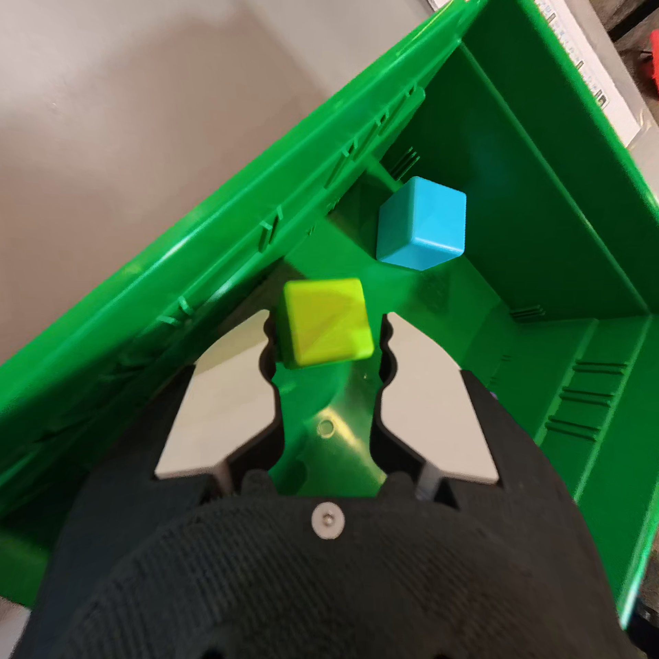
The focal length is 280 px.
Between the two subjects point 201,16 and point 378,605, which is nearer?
point 378,605

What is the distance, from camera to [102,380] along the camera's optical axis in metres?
0.08

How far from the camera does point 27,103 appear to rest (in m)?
0.14

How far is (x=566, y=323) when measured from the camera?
0.21m

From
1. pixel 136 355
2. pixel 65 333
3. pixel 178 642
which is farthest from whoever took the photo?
pixel 136 355

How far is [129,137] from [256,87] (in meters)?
0.09

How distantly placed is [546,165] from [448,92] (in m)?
0.07

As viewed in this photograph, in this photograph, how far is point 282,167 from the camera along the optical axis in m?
0.08

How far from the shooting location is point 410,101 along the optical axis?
148 millimetres

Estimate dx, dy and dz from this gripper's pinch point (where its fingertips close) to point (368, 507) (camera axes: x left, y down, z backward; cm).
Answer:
(-0.8, 4.1, 9.3)

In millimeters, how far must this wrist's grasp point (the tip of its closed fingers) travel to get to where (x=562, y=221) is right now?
154

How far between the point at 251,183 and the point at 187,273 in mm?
31

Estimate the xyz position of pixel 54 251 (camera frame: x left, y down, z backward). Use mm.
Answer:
(139, -39, -140)

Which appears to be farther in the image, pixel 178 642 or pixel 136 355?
pixel 136 355

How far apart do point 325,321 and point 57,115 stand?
17.6cm

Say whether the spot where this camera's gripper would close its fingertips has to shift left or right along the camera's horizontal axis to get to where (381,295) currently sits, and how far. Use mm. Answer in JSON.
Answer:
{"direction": "right", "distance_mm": 37}

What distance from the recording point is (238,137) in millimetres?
175

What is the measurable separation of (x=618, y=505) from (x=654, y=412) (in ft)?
0.17

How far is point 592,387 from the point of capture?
17.0 centimetres

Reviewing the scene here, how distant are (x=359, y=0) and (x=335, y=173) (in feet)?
0.67

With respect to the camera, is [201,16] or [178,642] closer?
[178,642]

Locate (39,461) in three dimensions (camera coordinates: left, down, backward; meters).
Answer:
(0.091, 0.041, -0.086)

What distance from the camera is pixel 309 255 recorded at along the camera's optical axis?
18.2 centimetres

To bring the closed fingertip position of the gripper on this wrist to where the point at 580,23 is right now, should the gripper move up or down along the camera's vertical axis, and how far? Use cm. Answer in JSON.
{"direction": "up", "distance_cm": 33.4}

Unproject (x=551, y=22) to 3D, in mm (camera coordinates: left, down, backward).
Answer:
(-233, -322, -290)

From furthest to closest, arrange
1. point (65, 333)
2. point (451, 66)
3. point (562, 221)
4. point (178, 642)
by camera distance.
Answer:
point (562, 221) → point (451, 66) → point (65, 333) → point (178, 642)

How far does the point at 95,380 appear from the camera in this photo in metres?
0.08
